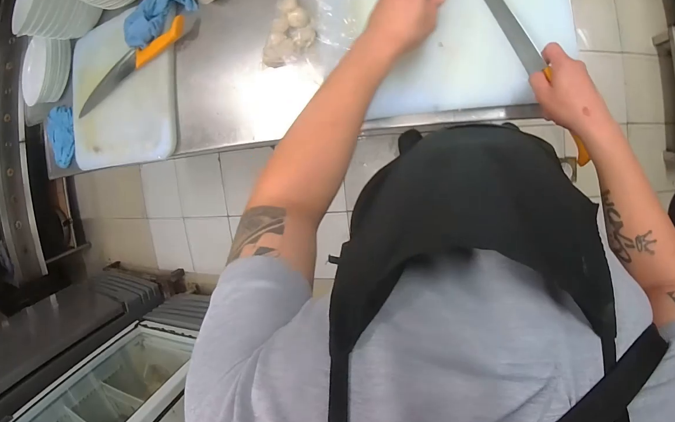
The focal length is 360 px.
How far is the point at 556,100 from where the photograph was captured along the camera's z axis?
339 mm

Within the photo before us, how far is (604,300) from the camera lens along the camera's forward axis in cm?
18.2

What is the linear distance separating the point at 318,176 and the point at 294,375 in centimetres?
22.1

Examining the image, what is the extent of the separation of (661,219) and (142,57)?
2.846ft

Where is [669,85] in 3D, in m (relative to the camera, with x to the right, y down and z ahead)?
(1.204, -0.457, 0.832)

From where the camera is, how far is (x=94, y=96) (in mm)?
655

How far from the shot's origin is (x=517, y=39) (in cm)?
40.4

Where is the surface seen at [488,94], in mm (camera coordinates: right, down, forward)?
(211, -166, 457)

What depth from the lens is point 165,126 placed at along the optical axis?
0.617m

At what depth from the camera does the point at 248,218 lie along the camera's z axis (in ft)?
1.116

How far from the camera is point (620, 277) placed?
0.197 meters

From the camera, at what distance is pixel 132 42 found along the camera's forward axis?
1.865ft

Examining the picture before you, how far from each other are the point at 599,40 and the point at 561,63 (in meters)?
1.091

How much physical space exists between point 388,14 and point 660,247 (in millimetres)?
417

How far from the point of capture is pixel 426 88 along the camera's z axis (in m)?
0.479

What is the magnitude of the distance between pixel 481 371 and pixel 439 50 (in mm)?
437

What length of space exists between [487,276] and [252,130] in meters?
0.494

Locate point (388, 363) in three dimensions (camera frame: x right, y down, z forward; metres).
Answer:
(0.025, 0.084, 0.183)
